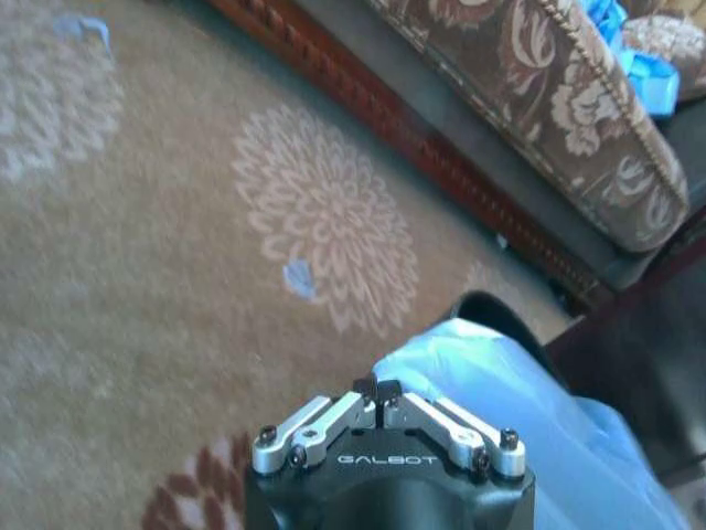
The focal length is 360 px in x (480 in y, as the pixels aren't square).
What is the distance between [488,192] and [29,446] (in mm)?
947

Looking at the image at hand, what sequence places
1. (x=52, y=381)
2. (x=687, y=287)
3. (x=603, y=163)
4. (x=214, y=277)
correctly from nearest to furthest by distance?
(x=52, y=381) < (x=214, y=277) < (x=687, y=287) < (x=603, y=163)

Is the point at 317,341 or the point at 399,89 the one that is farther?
the point at 399,89

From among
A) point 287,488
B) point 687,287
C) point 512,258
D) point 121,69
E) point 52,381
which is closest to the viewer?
point 287,488

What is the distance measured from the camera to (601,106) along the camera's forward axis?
2.516 feet

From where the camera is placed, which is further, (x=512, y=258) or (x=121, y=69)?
(x=512, y=258)

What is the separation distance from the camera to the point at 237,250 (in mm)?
544

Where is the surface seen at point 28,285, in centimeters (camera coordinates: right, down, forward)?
(-32.7, 1.1, 35.1)

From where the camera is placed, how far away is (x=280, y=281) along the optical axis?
1.865 ft

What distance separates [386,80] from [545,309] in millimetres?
866

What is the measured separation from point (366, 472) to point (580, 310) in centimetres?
150.2

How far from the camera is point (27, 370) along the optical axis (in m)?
0.323

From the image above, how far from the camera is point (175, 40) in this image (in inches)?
25.94

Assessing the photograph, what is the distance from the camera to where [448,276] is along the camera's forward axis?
35.88 inches

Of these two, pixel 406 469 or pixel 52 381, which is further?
pixel 52 381

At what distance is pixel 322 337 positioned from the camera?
57.1cm

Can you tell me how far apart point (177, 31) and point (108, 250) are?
1.335 feet

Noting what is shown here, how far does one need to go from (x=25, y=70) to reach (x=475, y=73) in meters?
0.683

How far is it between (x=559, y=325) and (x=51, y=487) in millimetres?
1366

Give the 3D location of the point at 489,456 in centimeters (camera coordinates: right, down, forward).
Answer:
(4.6, 4.9, 12.6)

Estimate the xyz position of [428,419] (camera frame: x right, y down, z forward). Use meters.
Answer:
(0.028, 0.046, 0.147)

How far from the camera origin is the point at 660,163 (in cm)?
89.5

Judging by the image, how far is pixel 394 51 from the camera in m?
0.724
